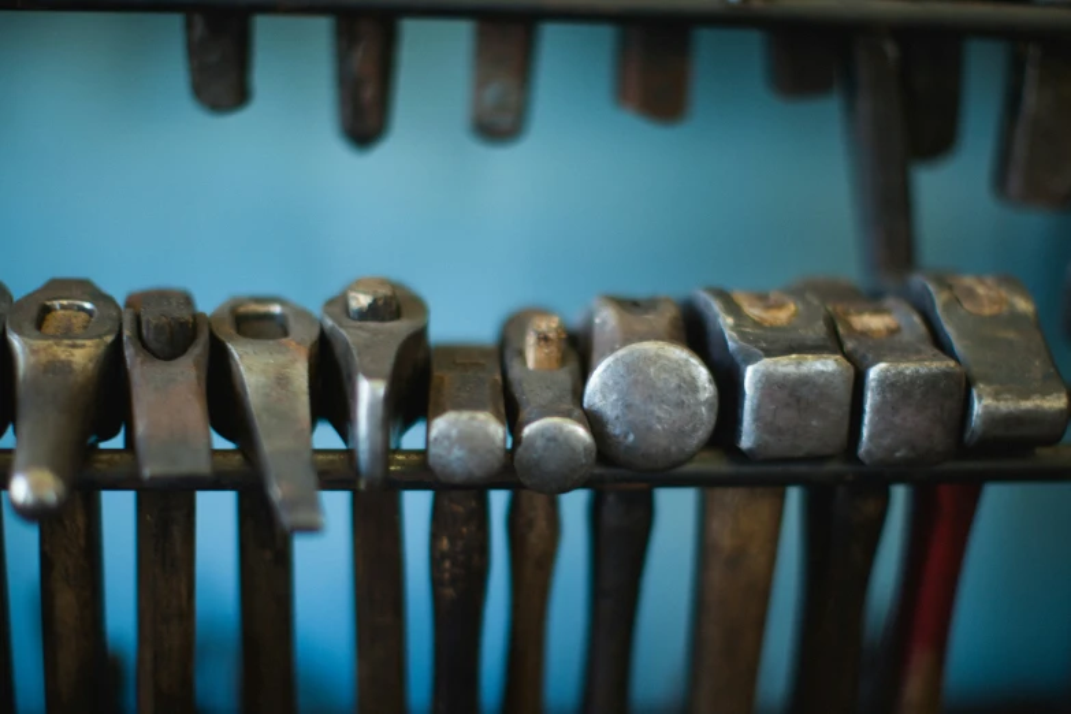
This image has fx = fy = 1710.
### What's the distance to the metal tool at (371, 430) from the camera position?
approximately 61.8 cm

